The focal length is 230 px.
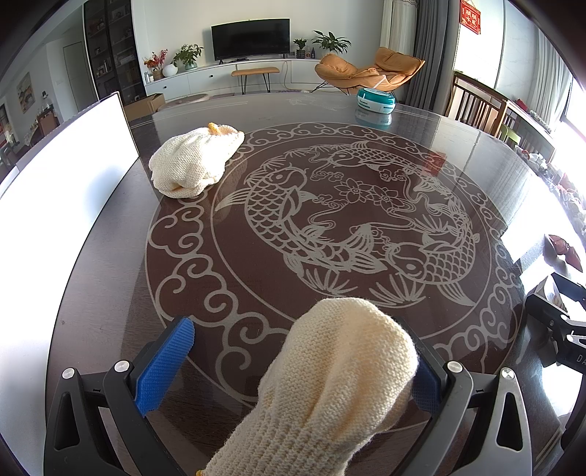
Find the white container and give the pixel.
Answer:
(70, 176)

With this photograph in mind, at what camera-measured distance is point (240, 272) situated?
133 millimetres

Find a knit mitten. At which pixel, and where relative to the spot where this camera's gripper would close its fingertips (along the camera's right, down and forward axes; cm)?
(341, 370), offset (1.7, 0.4, -6.6)

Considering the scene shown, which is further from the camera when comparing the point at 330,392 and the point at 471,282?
the point at 471,282

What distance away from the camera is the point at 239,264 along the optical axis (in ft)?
0.448

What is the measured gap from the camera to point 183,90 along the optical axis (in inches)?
76.81

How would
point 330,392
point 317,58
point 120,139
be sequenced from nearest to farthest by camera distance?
point 330,392 < point 120,139 < point 317,58

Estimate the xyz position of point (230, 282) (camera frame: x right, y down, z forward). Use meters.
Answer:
(-0.035, 0.019, 0.129)

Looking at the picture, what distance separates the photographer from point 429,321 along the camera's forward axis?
112 mm

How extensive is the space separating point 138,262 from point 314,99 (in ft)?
1.272

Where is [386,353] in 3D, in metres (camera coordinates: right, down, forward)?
(0.032, 0.034, 0.063)

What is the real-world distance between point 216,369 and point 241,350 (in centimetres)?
1.7

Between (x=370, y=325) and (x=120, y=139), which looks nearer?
(x=370, y=325)

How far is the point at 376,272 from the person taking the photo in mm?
133

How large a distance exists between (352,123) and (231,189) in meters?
0.214

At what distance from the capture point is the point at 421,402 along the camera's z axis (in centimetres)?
6.2

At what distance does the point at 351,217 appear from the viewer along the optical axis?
0.161 meters

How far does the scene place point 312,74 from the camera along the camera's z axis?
1984 millimetres

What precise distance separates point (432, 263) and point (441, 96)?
244.4 cm
